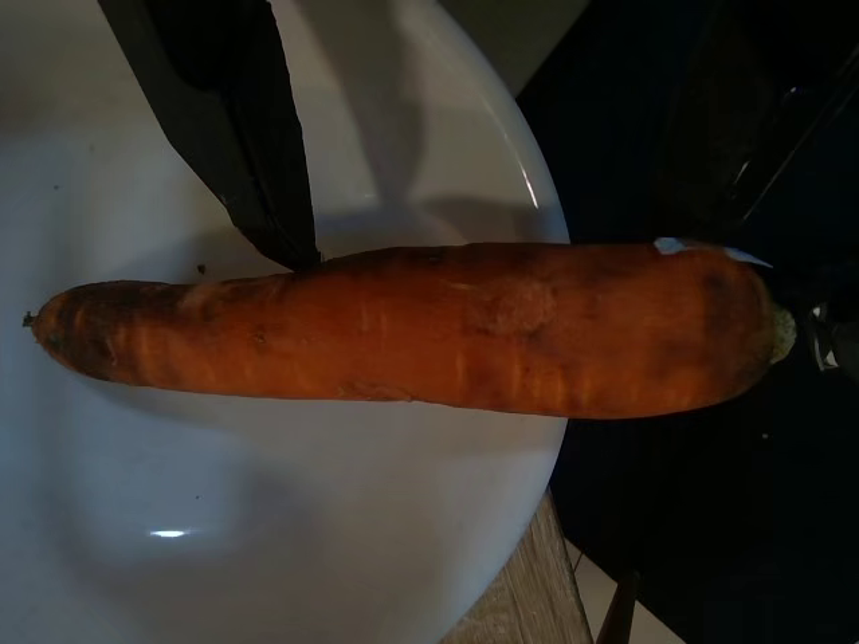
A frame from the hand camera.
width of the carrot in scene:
1.1 inches.
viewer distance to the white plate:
6.1 inches.
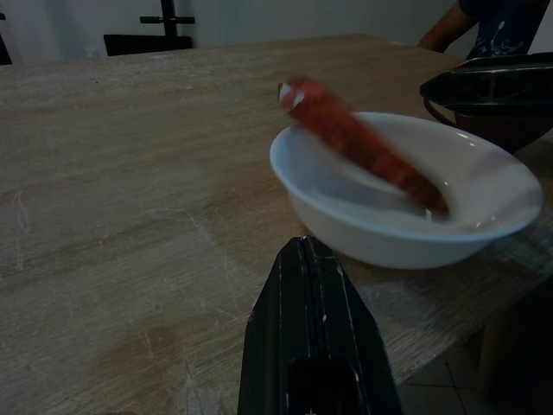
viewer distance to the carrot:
9.0 inches.
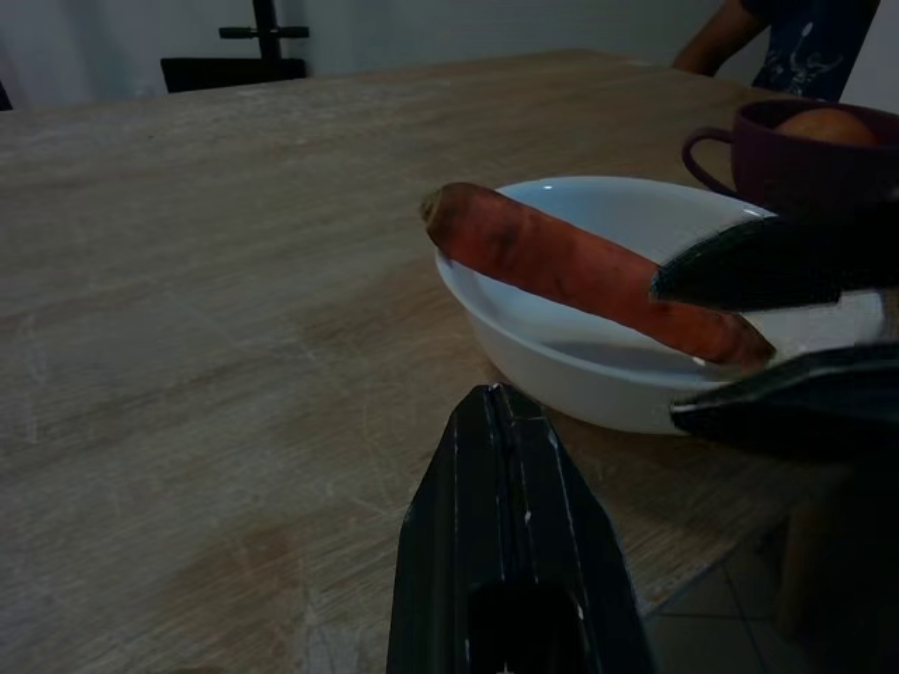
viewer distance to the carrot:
7.7 inches.
